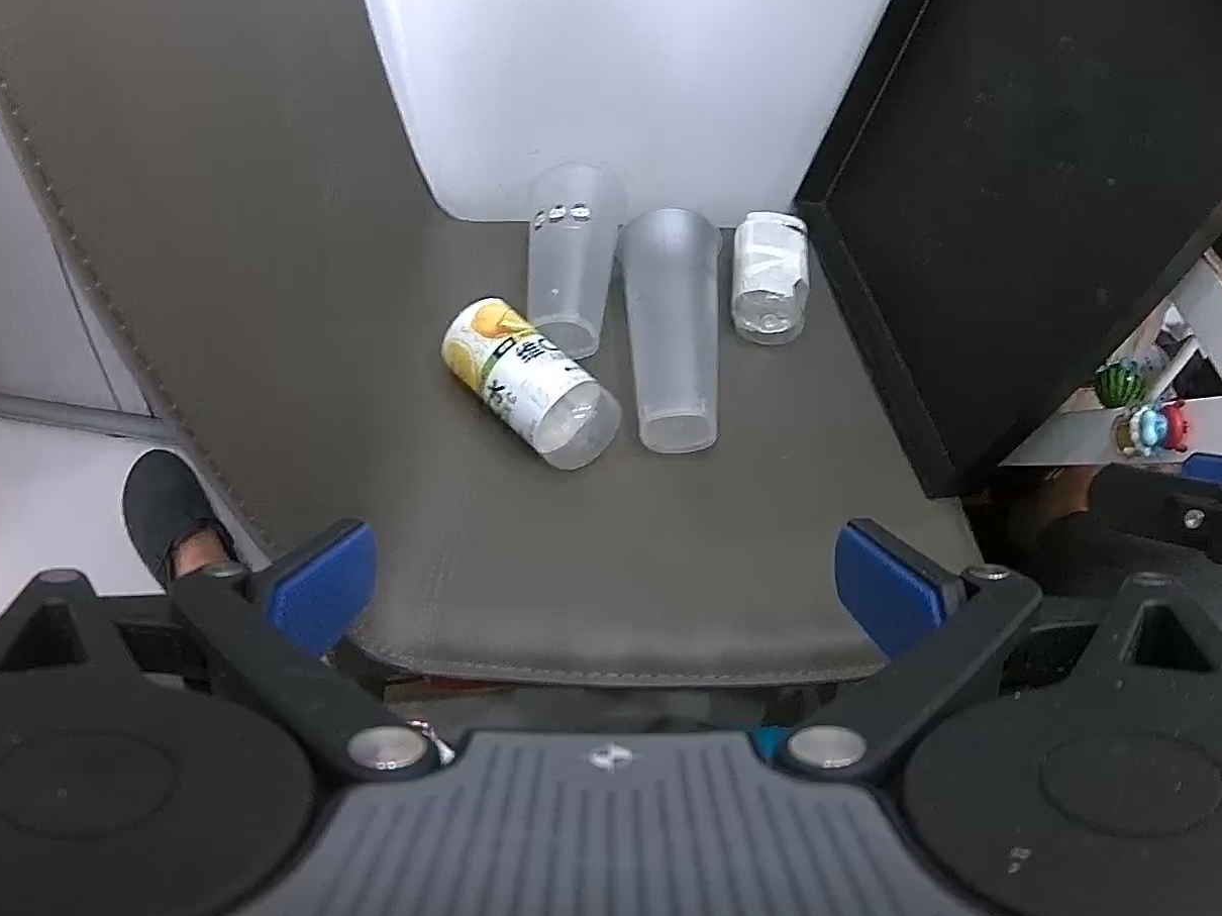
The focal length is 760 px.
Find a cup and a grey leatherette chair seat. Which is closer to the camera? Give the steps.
Cup: pixel (669, 246), depth ≈ 56.8 cm
Grey leatherette chair seat: pixel (170, 27), depth ≈ 25.0 cm
Compare the depths: 25.0 < 56.8
Answer: grey leatherette chair seat
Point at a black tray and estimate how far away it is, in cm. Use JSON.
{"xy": [1067, 101], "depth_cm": 42.4}
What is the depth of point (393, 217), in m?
0.532
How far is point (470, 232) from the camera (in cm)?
64.6
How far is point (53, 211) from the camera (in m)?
0.185
